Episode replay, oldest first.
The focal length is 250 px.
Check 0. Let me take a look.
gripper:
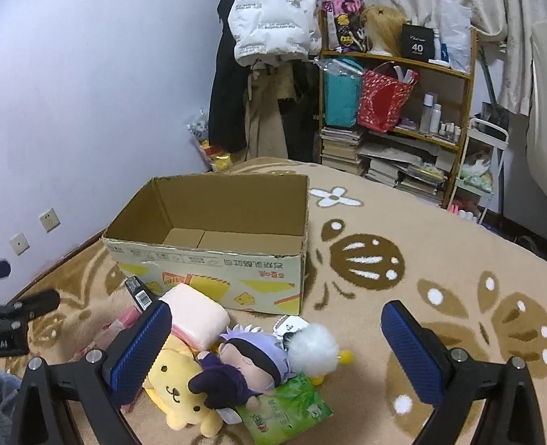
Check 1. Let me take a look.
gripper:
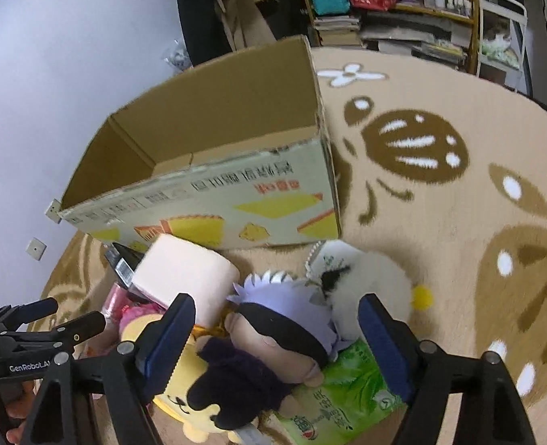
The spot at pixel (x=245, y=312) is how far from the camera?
roughly 0.144 m

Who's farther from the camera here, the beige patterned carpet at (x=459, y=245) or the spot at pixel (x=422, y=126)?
the spot at pixel (x=422, y=126)

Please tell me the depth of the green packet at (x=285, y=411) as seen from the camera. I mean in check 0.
roughly 0.173 m

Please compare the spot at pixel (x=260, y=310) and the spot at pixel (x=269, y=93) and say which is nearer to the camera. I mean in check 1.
the spot at pixel (x=260, y=310)

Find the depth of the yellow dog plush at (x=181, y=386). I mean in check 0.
roughly 0.175 m

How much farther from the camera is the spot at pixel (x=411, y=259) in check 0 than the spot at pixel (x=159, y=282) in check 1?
0.178 m

